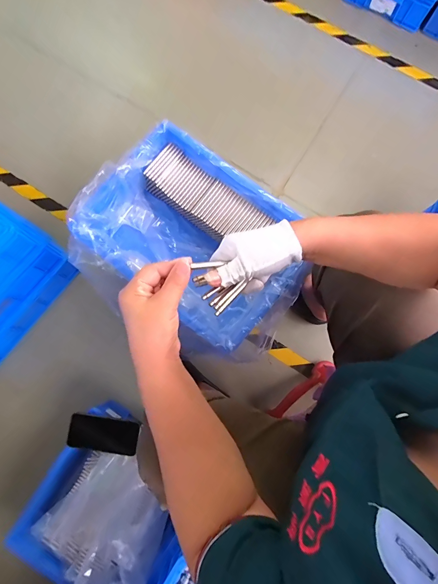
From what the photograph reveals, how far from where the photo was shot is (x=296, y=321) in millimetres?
844

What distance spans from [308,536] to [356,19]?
57.58 inches

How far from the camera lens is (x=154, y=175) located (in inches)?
25.04

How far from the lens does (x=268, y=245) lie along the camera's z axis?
335 mm

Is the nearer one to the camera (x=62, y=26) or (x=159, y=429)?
(x=159, y=429)

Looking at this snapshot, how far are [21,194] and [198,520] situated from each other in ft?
3.206

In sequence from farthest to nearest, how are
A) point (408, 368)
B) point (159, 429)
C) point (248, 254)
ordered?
point (248, 254) > point (159, 429) > point (408, 368)

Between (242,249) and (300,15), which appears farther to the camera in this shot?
(300,15)

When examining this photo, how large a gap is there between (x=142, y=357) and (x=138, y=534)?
1.649ft

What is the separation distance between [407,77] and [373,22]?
23.8cm

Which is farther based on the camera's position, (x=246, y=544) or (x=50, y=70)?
(x=50, y=70)

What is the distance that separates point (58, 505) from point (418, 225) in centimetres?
86.2

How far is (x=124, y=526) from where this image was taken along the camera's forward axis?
0.612 meters

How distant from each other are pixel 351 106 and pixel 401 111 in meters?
0.169

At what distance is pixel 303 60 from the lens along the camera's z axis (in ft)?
3.467

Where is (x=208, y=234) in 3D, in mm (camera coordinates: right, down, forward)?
(-24, -134, 689)

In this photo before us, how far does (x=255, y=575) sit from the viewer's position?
22.1 centimetres

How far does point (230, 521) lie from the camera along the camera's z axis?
0.297 m

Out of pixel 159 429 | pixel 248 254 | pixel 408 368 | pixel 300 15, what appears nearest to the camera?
pixel 408 368

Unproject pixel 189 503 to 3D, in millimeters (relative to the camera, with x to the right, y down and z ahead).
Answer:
(-31, 216, 301)

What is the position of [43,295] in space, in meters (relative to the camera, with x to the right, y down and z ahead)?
(-0.472, 0.009, 0.793)

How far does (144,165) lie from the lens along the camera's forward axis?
0.616 m

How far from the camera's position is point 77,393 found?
0.894 meters
